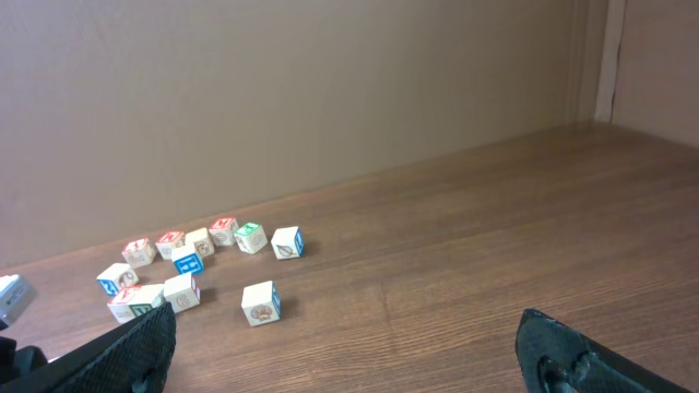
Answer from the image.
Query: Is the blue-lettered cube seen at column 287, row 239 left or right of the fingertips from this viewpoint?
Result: Left
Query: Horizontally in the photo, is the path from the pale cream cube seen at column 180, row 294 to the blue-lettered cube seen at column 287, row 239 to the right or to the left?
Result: Right
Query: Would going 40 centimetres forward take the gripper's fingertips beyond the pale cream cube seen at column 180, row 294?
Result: Yep
